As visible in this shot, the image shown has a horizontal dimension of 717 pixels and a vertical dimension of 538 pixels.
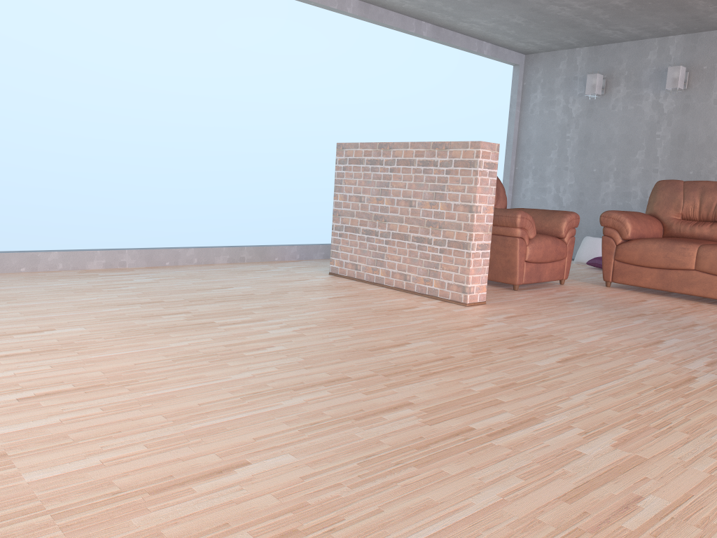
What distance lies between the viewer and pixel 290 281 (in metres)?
4.61

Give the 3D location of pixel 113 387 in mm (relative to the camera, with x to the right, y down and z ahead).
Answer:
(-846, 406, 2139)

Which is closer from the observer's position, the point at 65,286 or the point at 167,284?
the point at 65,286

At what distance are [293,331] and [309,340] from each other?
184 mm

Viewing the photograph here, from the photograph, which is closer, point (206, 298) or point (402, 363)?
point (402, 363)

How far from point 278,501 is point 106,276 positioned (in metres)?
3.32

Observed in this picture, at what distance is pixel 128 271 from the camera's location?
181 inches

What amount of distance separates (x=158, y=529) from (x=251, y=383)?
971 millimetres

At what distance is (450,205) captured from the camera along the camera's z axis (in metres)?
4.09

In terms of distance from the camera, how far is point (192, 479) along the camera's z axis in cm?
153

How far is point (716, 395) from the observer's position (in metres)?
2.47

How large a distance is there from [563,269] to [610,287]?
1.56 feet

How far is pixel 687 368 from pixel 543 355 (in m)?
0.65

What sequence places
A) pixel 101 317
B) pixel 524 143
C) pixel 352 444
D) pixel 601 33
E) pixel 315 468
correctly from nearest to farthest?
pixel 315 468 → pixel 352 444 → pixel 101 317 → pixel 601 33 → pixel 524 143

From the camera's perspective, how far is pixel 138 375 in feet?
7.45

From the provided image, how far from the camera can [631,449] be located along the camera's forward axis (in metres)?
1.88

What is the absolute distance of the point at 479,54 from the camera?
726 centimetres

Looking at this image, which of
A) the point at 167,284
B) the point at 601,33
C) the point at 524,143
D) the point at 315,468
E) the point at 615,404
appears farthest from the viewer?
the point at 524,143

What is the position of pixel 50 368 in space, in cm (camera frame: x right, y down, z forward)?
(-113, 37, 229)

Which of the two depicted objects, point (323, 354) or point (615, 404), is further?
point (323, 354)

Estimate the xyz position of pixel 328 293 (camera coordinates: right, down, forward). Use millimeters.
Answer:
(-202, 164, 4211)

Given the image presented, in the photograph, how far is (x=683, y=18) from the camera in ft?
19.2

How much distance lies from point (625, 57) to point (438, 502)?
6.67 metres
